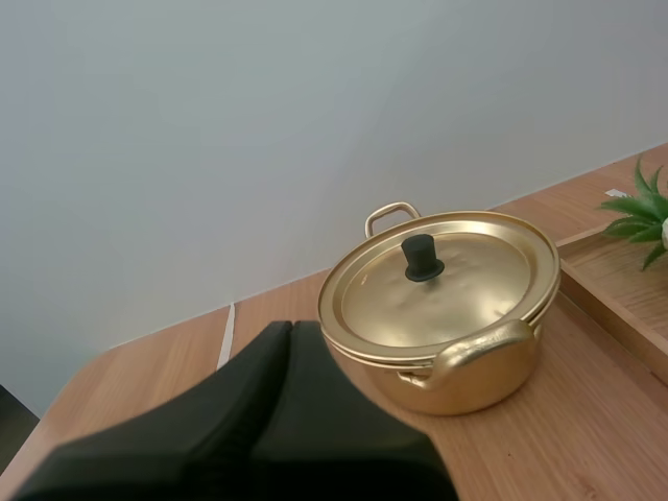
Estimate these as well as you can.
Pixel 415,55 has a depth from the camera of 0.417 m.
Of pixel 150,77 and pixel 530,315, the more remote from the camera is pixel 150,77.
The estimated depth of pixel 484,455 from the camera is 0.239 m.
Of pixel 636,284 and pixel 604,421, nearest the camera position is pixel 604,421.
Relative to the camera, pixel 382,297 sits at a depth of 0.284 m.
